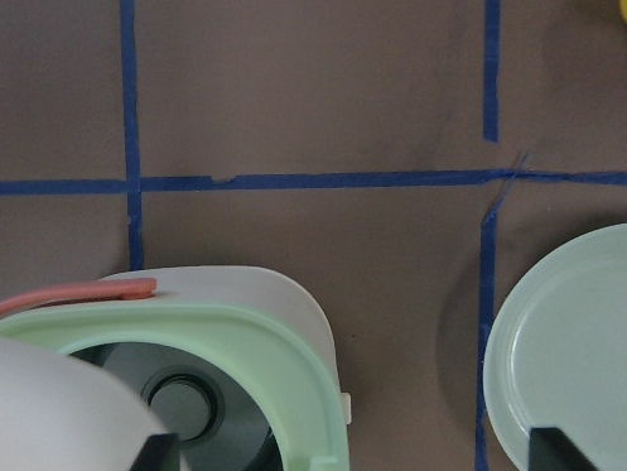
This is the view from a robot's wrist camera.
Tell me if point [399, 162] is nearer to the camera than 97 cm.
yes
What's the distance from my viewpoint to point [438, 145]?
39.6 cm
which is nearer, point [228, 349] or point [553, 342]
point [228, 349]
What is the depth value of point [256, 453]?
37.2 cm
